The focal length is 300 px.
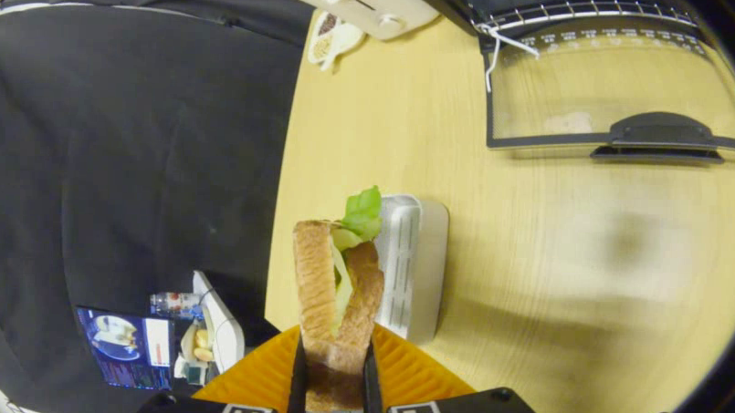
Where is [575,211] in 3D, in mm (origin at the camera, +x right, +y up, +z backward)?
(164, -3, -192)

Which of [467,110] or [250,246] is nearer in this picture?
[467,110]

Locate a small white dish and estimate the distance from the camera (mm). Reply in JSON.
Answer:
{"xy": [331, 38], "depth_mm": 422}

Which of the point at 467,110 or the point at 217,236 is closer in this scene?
the point at 467,110

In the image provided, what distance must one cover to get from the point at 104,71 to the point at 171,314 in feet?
2.790

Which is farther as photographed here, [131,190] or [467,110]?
[131,190]

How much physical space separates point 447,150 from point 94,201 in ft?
3.074

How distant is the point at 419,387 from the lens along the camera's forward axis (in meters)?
0.081

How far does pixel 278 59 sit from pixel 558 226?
0.908 meters

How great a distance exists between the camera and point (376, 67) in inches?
14.38

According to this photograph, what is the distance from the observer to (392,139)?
0.336 m

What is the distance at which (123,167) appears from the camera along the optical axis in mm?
650

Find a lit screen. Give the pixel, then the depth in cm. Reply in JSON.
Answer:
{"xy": [126, 348], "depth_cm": 58.0}

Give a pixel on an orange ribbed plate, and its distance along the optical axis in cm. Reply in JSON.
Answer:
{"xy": [414, 376], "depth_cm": 8.8}

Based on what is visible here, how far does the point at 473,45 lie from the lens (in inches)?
10.39

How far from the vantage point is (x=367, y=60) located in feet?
1.248

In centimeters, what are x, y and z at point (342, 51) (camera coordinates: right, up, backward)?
(-3.1, 27.7, -40.5)

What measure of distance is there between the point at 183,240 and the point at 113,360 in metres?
0.552

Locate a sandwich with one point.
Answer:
(336, 294)

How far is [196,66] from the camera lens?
0.683 metres

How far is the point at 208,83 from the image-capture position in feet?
2.373
